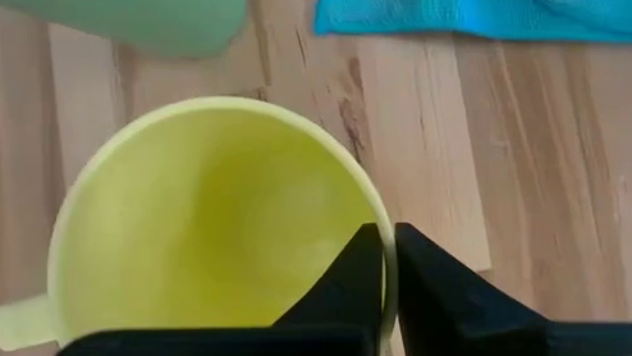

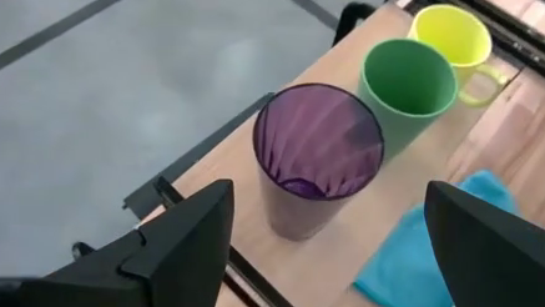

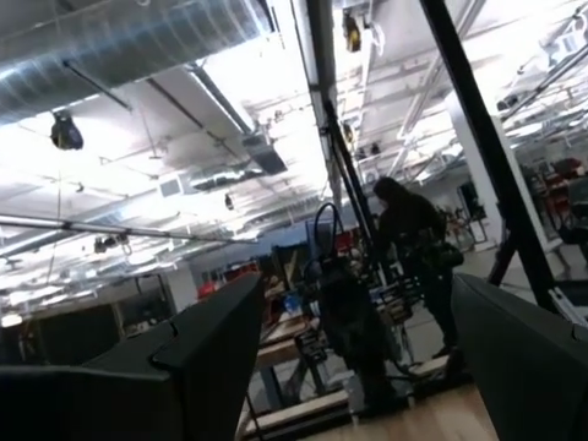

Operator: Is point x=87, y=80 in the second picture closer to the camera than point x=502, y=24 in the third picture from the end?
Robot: no
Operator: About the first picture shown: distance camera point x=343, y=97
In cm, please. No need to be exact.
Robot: about 20 centimeters
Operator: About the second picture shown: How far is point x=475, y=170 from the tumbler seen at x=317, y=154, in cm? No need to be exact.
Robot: about 37 centimeters
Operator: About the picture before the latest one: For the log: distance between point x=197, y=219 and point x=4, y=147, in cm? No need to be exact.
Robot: about 159 centimeters
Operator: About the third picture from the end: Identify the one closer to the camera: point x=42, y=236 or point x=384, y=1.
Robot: point x=384, y=1
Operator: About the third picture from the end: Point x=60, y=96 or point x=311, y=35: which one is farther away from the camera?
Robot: point x=60, y=96
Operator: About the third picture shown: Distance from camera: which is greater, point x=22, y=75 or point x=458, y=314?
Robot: point x=22, y=75
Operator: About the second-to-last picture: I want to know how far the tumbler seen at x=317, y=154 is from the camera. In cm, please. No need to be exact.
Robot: about 36 centimeters
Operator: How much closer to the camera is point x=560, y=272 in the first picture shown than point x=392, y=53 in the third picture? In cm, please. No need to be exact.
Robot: 396 centimeters
